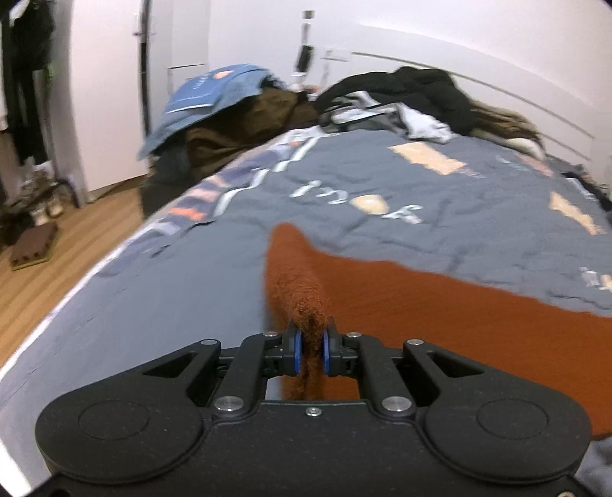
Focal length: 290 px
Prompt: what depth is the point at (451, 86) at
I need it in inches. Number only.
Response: 43.5

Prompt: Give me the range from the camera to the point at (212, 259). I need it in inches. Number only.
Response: 12.1

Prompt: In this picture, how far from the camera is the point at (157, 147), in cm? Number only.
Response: 81.0

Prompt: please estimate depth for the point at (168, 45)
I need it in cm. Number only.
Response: 128.6

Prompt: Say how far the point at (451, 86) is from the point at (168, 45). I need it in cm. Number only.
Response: 166.8

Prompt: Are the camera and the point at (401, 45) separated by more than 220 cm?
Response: No.

